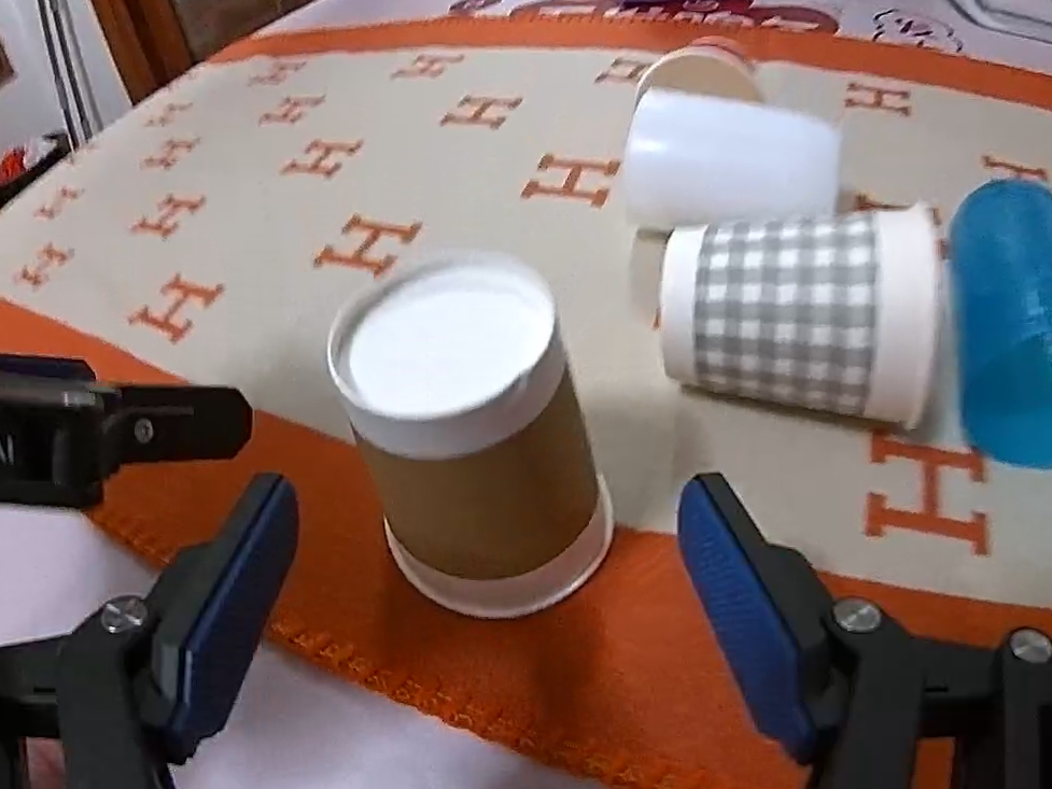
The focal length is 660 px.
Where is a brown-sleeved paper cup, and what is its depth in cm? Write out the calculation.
Location: (446, 361)
Endpoints: (372, 472), (577, 403)
Size in pixels = sqrt((577 - 372)**2 + (472 - 403)**2) = 216 px
Actual size ~ 5.0 cm
Distance = focal length * actual size / size in pixels = 660 * 5.0 / 216 = 15.3 cm
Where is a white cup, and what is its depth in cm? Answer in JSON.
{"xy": [698, 156], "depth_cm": 25.2}
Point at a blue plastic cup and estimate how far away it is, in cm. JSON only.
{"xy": [1051, 365], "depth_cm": 14.1}
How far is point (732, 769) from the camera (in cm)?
12.7
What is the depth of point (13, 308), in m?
0.358
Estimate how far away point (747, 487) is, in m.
0.190
